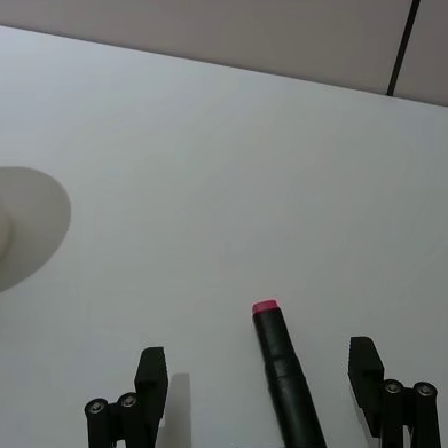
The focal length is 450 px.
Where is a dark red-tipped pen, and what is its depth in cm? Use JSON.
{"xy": [293, 408], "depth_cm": 18.2}
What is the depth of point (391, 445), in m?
0.133
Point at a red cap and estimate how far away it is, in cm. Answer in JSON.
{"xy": [266, 305], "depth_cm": 21.1}
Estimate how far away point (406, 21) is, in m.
0.285
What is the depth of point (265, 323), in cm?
20.6
